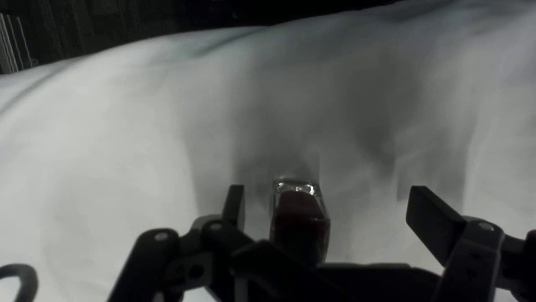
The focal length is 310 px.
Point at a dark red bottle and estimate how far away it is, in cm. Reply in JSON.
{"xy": [300, 222], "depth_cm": 13.6}
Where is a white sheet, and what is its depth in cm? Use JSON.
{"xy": [117, 188], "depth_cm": 18.2}
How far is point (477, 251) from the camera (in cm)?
9.3
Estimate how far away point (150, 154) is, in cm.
17.6
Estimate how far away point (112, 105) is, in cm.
17.0
